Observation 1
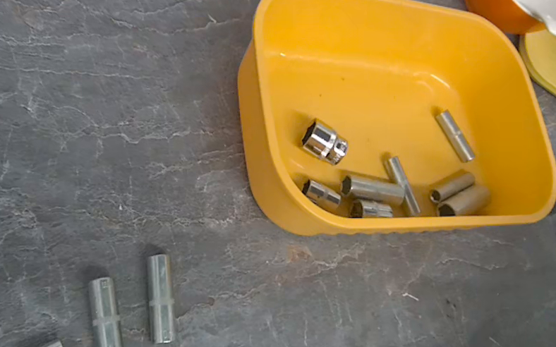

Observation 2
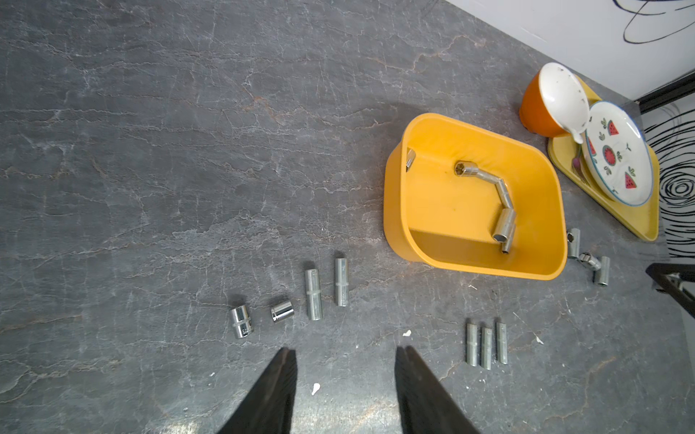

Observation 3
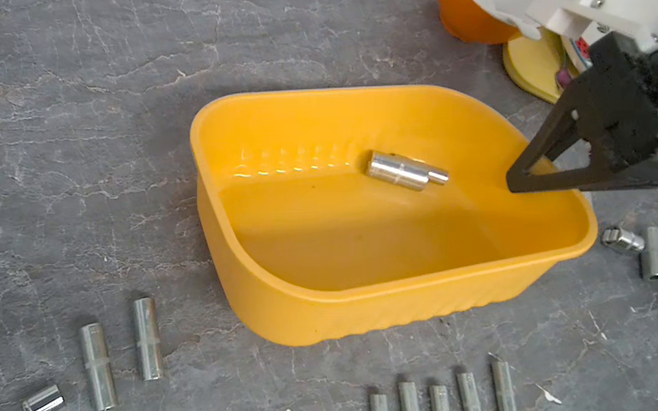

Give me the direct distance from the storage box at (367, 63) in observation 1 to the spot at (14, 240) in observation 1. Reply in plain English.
297 millimetres or so.

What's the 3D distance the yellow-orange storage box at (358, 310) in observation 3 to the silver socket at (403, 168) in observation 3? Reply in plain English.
approx 160 millimetres

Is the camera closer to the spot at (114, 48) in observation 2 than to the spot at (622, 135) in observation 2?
Yes

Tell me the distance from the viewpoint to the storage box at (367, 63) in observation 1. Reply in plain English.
Looks like 409 millimetres.

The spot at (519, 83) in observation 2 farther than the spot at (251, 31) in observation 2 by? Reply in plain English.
Close to 160 millimetres.

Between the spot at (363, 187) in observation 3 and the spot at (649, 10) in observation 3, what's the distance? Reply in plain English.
Straight line: 201 millimetres.

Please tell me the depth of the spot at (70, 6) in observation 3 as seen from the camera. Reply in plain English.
The spot at (70, 6) in observation 3 sits about 352 millimetres away.

